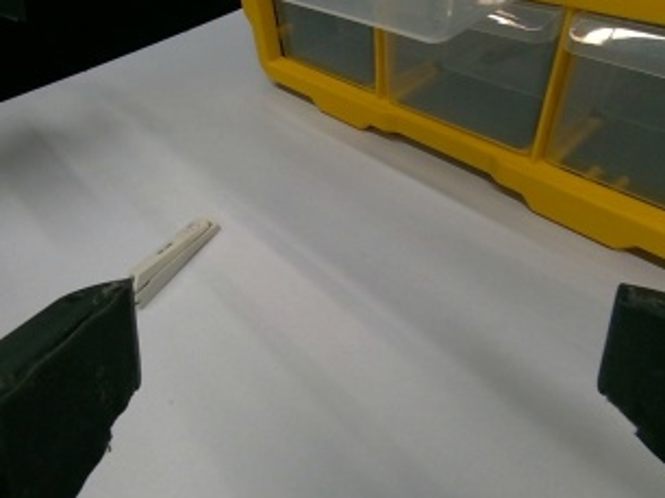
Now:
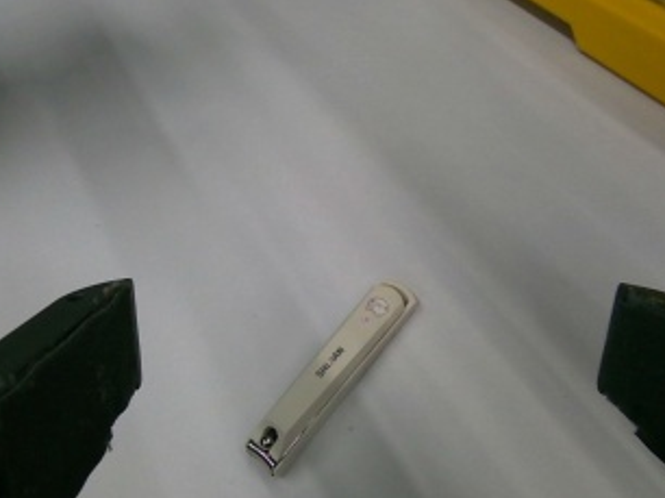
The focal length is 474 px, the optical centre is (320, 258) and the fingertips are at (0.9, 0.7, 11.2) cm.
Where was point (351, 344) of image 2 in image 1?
[175, 241]
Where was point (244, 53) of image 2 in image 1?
[129, 133]
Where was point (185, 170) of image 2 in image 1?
[94, 195]
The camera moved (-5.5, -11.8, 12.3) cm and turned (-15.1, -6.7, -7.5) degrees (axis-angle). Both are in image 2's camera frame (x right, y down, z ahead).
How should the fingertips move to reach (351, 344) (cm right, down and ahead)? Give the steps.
Same point in image 1: (175, 241)
Lens distortion: small
Corrected for the turn = (175, 241) rotated by (15.1, 6.7, 7.5) degrees = (240, 98)
Shift in y = 98 - 344 = -246 px
Pixels from centre = 98 - 258 = -160 px
Depth = (focal length · move down - pixels from centre · move ahead) / shift = (474 · (-11.8) - (-160) · 12.3) / (-246) = (-5593.2 - (-1968)) / (-246) = -3625.2 / (-246) = 14.7 cm
Right of the camera = (x - centre x) · depth / focal length = (351 - 320) · 14.7 / 474 = 1.0 cm
Down from the camera = (y - centre y) · depth / focal length = (344 - 258) · 14.7 / 474 = 2.7 cm
Offset = (right, down, depth) - fingertips = (1.0, 2.7, 14.7) - (0.9, 0.7, 11.2) = (0.1, 2.0, 3.5) cm
Between the fingers? no
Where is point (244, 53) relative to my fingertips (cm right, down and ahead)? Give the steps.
Same point in image 1: (129, 133)
Lens distortion: small
Corrected for the turn = (129, 133) rotated by (15.1, 6.7, 7.5) degrees = (200, -29)
Shift in y = -29 - 53 = -82 px
Pixels from centre = -29 - 258 = -287 px
Depth = (focal length · move down - pixels from centre · move ahead) / shift = (474 · (-11.8) - (-287) · 12.3) / (-82) = (-5593.2 - (-3530.1)) / (-82) = -2063.1 / (-82) = 25.2 cm
Right of the camera = (x - centre x) · depth / focal length = (244 - 320) · 25.2 / 474 = -4.0 cm
Down from the camera = (y - centre y) · depth / focal length = (53 - 258) · 25.2 / 474 = -10.9 cm
Offset = (right, down, depth) - fingertips = (-4.0, -10.9, 25.2) - (0.9, 0.7, 11.2) = (-4.9, -11.6, 14.0) cm
Between the fingers? no
